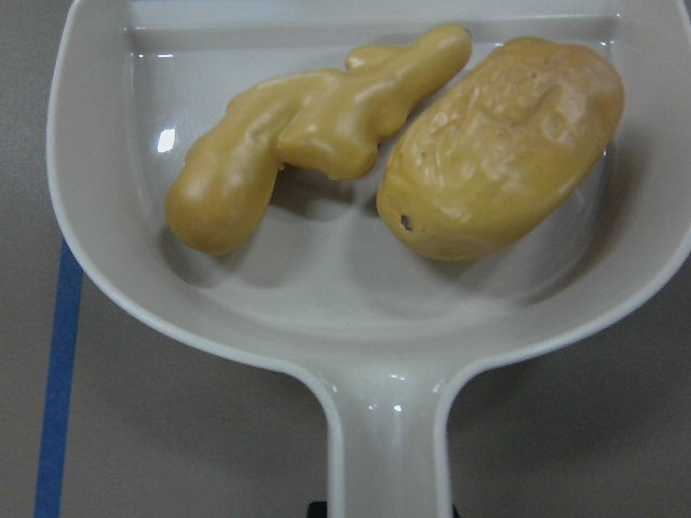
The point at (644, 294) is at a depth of 5.4 inches.
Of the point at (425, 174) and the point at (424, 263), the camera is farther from the point at (424, 263).
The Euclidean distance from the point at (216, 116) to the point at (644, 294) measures 6.6 inches.
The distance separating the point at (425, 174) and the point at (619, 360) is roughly 4.4 inches.
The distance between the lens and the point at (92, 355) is 7.8 inches.
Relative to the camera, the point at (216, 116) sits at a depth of 8.2 inches.
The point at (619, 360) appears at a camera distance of 7.6 inches.
